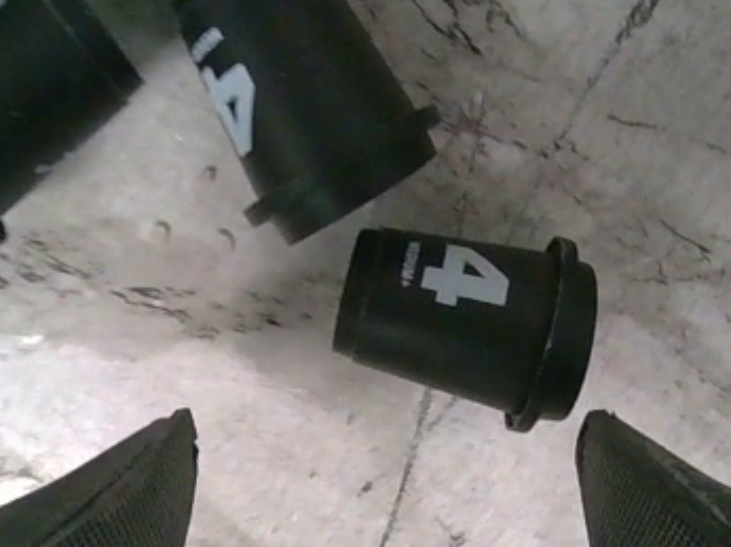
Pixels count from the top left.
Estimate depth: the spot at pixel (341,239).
16.5 centimetres
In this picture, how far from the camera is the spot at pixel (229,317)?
16.7 centimetres
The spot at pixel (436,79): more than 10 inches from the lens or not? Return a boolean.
false
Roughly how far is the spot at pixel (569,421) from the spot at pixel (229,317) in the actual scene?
7.6 centimetres
